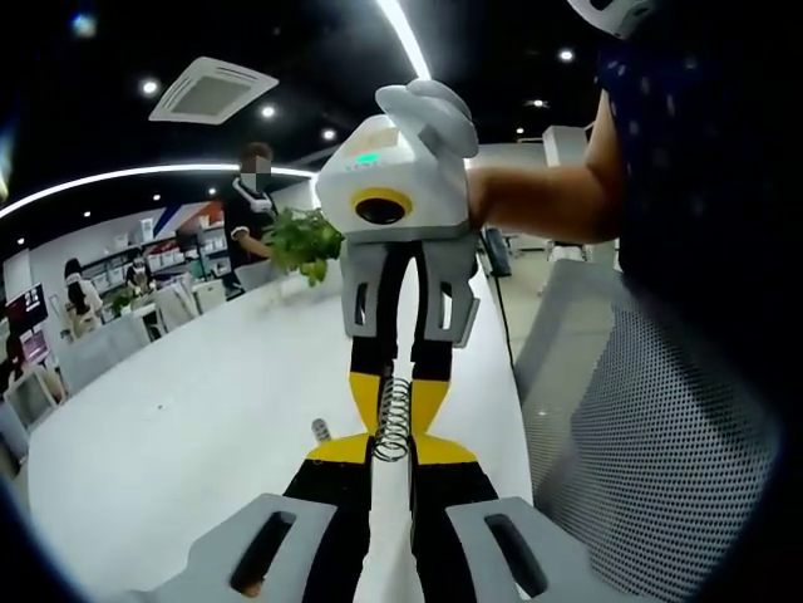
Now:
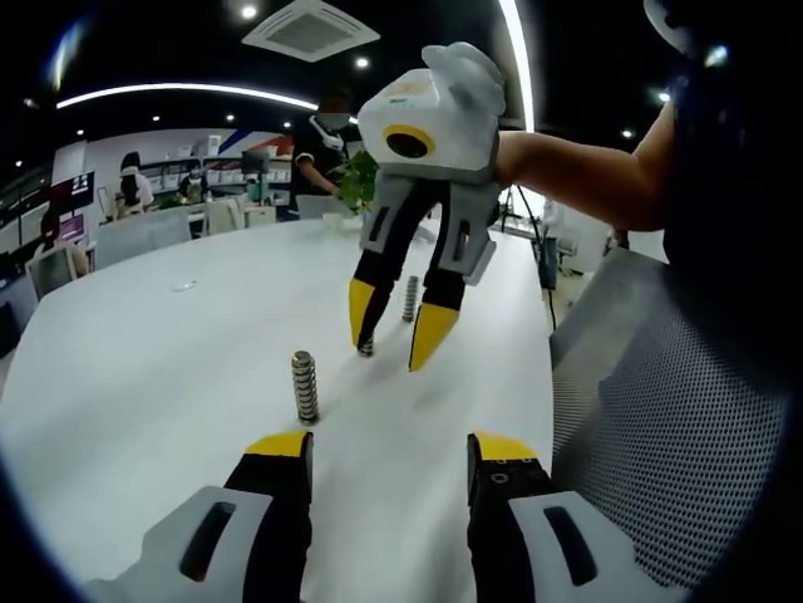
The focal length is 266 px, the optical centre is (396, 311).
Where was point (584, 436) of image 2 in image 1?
[563, 475]
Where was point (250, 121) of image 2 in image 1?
[176, 196]
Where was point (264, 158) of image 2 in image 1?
[197, 232]
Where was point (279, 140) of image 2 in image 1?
[208, 208]
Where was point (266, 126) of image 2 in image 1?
[193, 197]
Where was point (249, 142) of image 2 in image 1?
[180, 218]
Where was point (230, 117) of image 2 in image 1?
[156, 197]
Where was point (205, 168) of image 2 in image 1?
[145, 255]
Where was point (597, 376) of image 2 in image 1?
[566, 409]
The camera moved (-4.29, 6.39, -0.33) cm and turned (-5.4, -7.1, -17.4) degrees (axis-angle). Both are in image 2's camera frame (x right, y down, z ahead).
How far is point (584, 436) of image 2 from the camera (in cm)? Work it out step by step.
Same point in image 1: (563, 475)
Lens distortion: too large to triangulate
Depth ≈ 17.1 cm
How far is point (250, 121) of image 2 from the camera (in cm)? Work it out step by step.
Same point in image 1: (176, 196)
Lens distortion: too large to triangulate
Depth ≈ 341.7 cm
